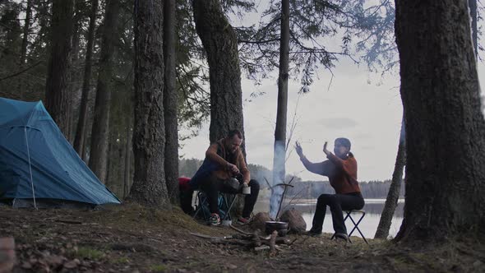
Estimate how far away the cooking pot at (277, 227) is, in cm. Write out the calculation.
Edge pixels: (265, 226), (288, 229)
True size ≈ 26.8 cm
Apparent size = sqrt((288 - 265)^2 + (229 - 226)^2) = 23 px
Focal length ≈ 450 px
Distance from the camera = focal length * true size / apparent size = 450 * 26.8 / 23 = 524.3 cm
